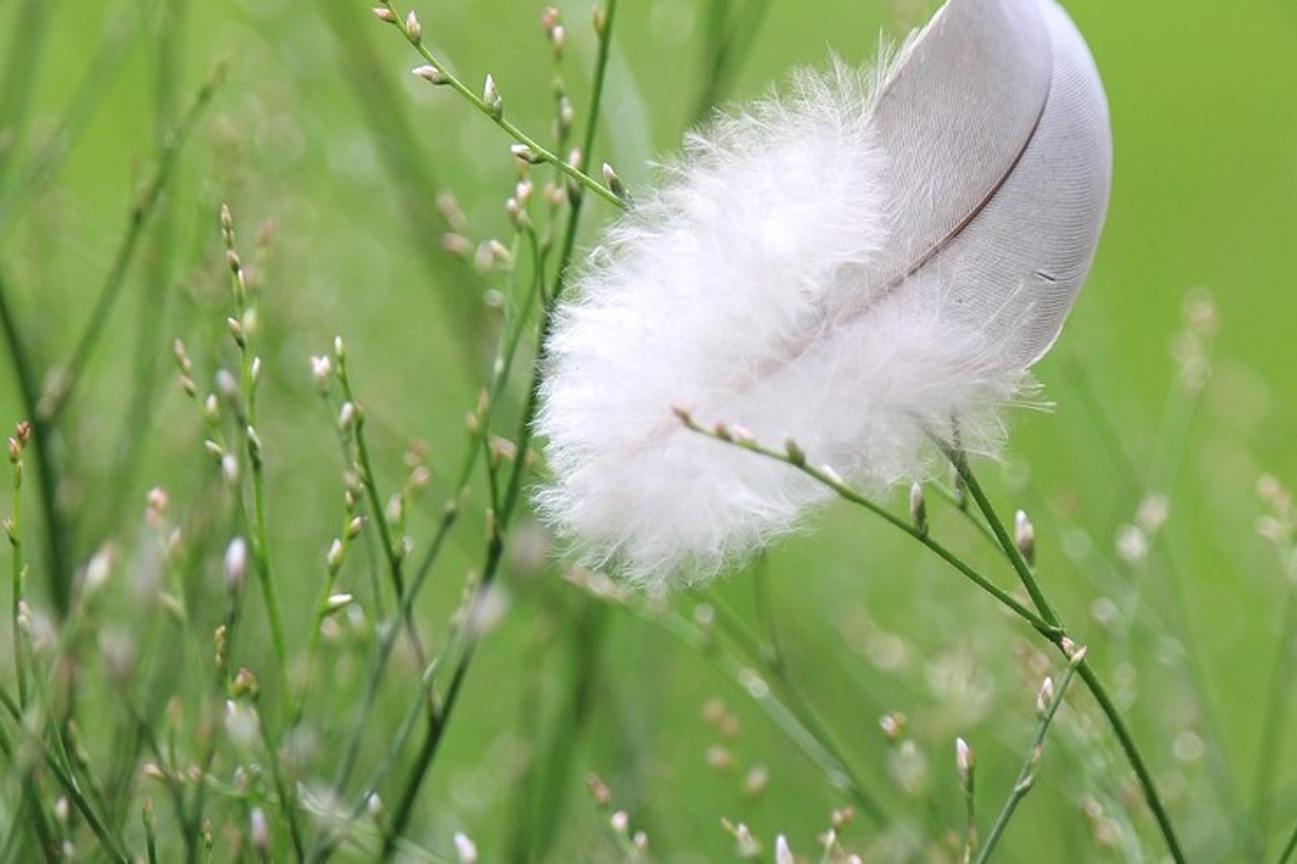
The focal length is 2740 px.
Measure longest side of the white feather. Answer in mm.
Answer:
~48 mm
Not the length, the width: how wide is the white feather, in mm?
Answer:
~29 mm
which of the slender green stem seen at <344, 23> and the white feather does the camera see from farther away
Answer:
the slender green stem
